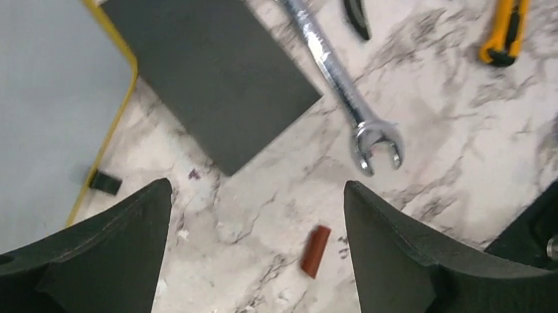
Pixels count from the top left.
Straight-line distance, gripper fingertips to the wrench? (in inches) Roughly 9 in.
